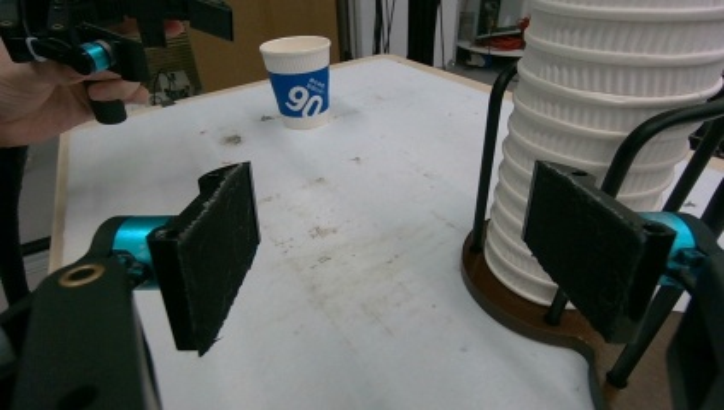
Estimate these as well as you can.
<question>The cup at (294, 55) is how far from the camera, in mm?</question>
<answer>390</answer>
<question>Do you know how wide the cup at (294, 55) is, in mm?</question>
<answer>63</answer>
